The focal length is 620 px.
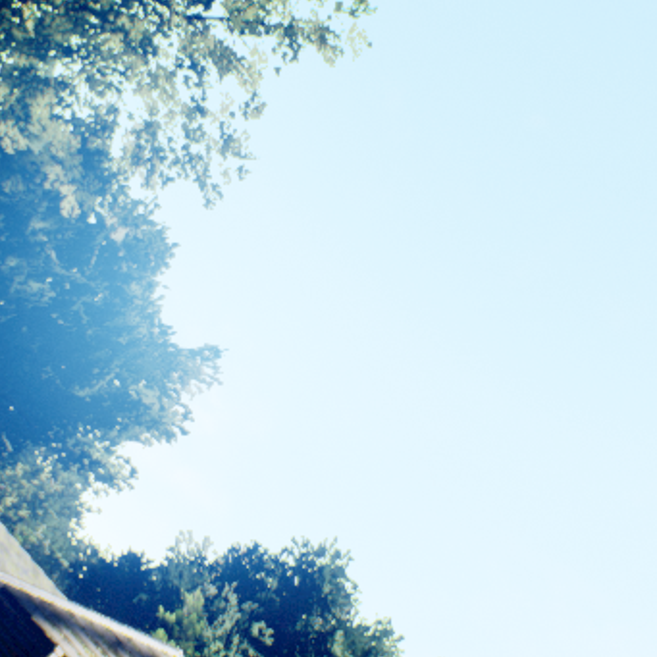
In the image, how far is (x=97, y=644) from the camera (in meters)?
16.1

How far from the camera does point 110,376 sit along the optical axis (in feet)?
156

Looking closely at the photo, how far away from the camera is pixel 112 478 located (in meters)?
47.5

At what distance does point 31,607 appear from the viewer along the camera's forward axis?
1519 centimetres

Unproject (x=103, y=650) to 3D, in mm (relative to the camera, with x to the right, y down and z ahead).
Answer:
(-6329, 8998, 16140)

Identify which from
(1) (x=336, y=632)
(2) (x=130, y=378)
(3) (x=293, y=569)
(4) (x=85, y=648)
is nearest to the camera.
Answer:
(4) (x=85, y=648)

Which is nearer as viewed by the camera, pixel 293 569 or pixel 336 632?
pixel 336 632

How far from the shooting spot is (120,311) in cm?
4738

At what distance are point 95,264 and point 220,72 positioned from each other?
3837cm

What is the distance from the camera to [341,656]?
50869mm

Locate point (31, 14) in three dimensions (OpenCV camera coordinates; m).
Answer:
(-6.35, -6.67, 12.47)

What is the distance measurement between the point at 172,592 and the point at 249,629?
702 centimetres

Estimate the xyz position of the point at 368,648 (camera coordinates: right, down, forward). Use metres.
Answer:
(3.18, 28.53, 55.18)

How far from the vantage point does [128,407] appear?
46580 mm

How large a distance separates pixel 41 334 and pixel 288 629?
108ft

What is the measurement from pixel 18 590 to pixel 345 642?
42083mm

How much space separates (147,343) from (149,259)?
7105 mm

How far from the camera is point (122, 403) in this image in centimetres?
4571

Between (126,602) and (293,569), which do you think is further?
(293,569)

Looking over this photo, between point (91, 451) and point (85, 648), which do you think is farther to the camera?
point (91, 451)

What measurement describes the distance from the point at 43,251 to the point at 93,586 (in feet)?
98.4

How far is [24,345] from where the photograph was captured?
4433 cm

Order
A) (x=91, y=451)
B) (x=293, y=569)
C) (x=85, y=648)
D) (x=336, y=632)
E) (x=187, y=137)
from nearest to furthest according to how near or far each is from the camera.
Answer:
(x=85, y=648)
(x=187, y=137)
(x=91, y=451)
(x=336, y=632)
(x=293, y=569)
